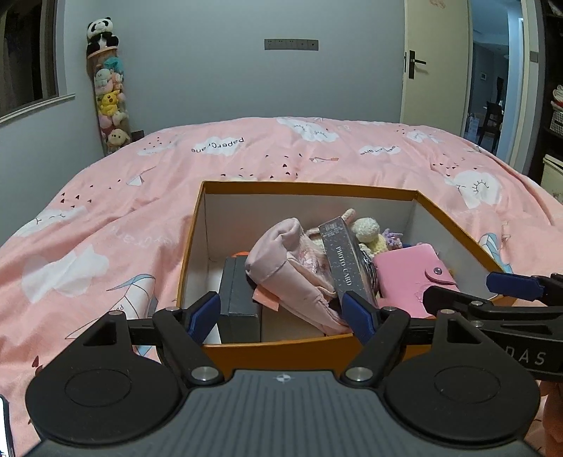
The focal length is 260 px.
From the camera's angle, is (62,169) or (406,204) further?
(62,169)

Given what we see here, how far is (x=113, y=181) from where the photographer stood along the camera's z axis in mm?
594

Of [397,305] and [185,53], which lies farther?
[185,53]

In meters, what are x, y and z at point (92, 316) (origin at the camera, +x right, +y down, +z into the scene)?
(-0.202, 0.087, 0.216)

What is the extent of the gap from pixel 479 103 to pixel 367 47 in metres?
3.542

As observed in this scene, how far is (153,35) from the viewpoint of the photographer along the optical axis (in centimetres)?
143.5

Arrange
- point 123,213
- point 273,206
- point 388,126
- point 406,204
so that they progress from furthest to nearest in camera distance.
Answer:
1. point 388,126
2. point 123,213
3. point 406,204
4. point 273,206

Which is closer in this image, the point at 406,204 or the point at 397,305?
the point at 397,305

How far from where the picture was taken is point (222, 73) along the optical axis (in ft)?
5.698

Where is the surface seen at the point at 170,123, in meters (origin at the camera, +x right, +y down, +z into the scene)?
(-0.937, -0.925, 1.909)

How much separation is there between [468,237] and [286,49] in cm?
205.0

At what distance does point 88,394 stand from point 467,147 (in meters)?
1.241

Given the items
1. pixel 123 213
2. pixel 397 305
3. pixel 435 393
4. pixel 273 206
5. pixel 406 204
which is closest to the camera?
pixel 435 393

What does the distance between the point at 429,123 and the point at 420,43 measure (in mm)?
764

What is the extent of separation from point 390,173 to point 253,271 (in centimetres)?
40.1

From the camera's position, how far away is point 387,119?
6.615ft

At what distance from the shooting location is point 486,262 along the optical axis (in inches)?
8.64

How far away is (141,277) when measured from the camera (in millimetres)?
277

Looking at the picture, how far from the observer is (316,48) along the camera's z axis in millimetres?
1685

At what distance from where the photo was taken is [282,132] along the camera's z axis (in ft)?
2.716

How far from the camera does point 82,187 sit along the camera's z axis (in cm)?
57.1

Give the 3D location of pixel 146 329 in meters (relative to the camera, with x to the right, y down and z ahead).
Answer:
(-0.051, 0.036, 0.084)

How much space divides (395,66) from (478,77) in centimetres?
362.7
